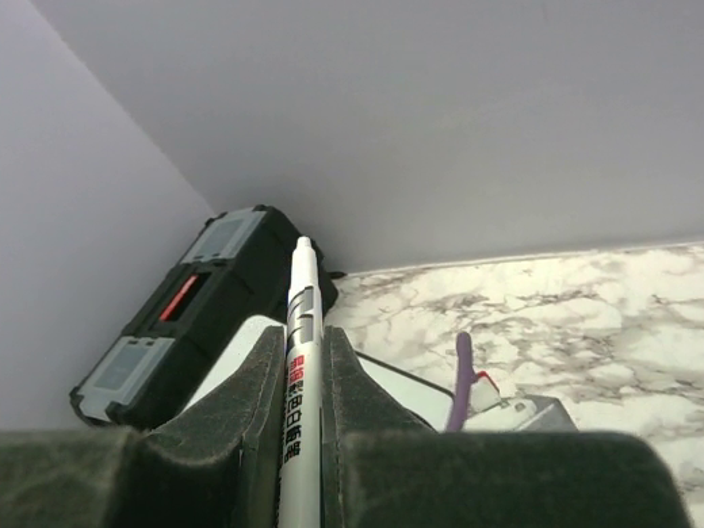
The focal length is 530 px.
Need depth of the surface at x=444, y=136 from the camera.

~693 millimetres

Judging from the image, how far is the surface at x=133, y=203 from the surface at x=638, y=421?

~770 millimetres

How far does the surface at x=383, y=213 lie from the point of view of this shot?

~839 millimetres

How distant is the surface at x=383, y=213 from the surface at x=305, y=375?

~727 millimetres

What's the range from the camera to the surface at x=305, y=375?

~123 millimetres

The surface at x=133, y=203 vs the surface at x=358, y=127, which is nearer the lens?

the surface at x=358, y=127

